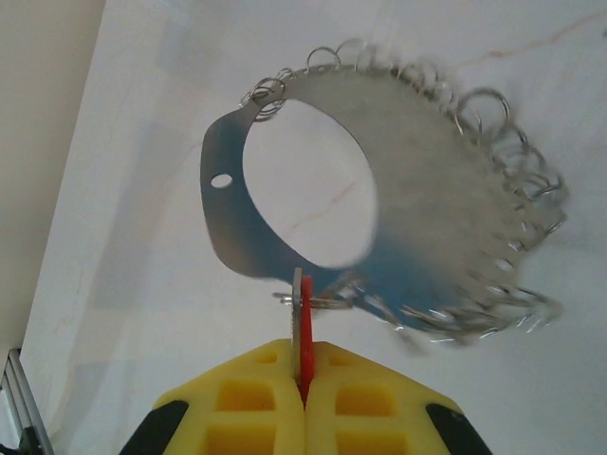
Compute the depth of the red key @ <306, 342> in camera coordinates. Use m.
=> 0.08 m
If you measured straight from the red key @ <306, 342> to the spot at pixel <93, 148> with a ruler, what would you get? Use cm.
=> 57 cm
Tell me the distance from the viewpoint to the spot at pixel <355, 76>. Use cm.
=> 23 cm
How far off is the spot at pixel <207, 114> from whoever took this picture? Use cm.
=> 34 cm
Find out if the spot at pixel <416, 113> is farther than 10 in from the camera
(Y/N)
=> N
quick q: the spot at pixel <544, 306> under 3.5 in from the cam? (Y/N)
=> N
